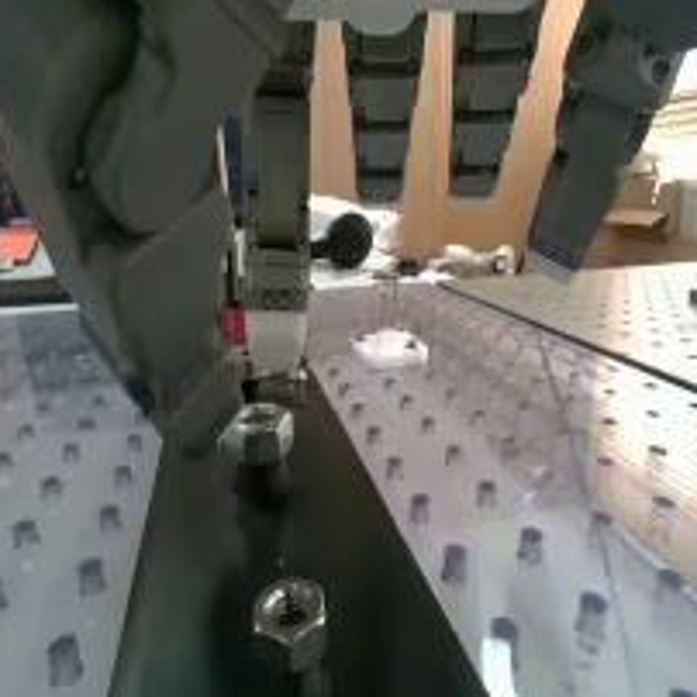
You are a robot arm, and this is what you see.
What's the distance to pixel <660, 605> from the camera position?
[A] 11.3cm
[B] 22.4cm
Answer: [A] 11.3cm
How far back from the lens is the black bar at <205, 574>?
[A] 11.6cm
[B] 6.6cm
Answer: [A] 11.6cm
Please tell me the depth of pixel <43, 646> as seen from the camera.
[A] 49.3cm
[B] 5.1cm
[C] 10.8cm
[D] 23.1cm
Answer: [C] 10.8cm
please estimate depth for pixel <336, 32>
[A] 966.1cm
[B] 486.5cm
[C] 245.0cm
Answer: [C] 245.0cm
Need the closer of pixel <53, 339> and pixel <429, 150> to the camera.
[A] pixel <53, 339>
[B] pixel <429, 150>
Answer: [A] pixel <53, 339>
